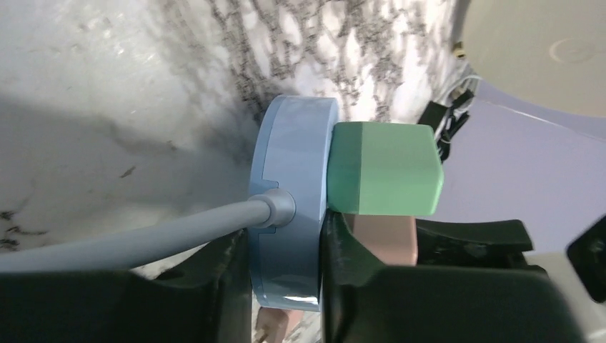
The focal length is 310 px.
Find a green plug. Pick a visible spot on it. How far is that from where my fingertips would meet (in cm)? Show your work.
Where the fingertips would meet: pixel (290, 214), depth ≈ 14.9 cm
Green plug: pixel (384, 174), depth ≈ 12.2 cm
Ahead = object depth - fingertip depth = 12.2 - 14.9 = -2.7 cm
Right of the fingertips ≈ 3.8 cm
Down from the fingertips ≈ -1.9 cm
Straight-line distance = sqrt(ahead^2 + right^2 + down^2) = sqrt((-2.7)^2 + 3.8^2 + (-1.9)^2) = 5.0 cm
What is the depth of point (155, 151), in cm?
12.2
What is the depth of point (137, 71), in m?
0.102
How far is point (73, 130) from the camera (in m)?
0.094
